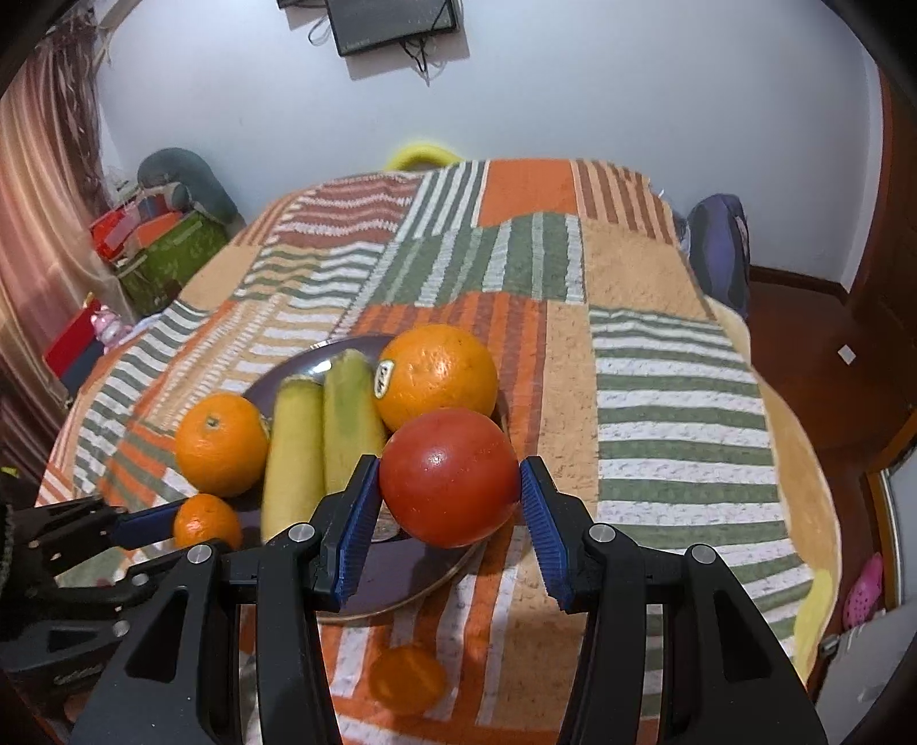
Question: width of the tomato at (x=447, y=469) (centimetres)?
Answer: 4.4

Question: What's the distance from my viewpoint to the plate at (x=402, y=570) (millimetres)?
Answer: 146

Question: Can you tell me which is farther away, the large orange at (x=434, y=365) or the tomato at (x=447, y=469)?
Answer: large orange

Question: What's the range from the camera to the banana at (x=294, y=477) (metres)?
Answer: 0.162

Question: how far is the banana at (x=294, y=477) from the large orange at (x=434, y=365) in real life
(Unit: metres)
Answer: 0.090

